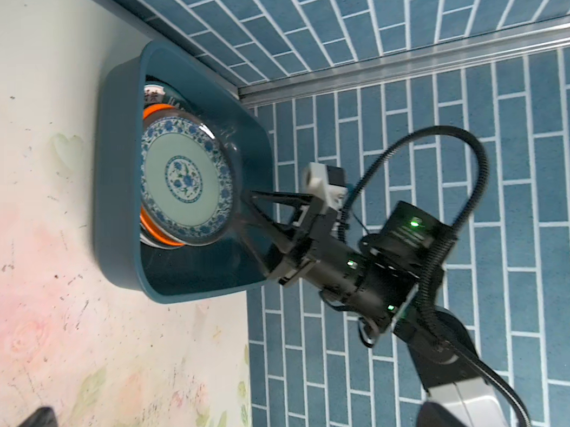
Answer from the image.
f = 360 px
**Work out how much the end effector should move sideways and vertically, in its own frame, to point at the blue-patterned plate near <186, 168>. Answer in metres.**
0.065 metres left and 0.084 metres down

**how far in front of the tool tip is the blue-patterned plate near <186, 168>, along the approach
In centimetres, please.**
Approx. 37.0 centimetres

